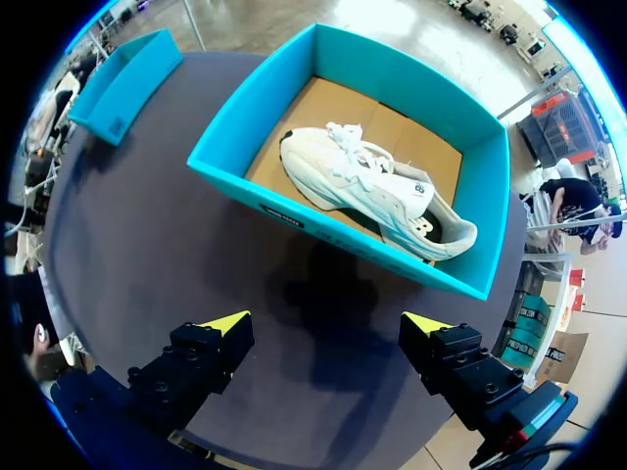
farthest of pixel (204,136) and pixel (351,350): pixel (351,350)
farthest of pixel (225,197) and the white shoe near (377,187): pixel (225,197)
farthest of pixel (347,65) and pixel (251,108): pixel (347,65)
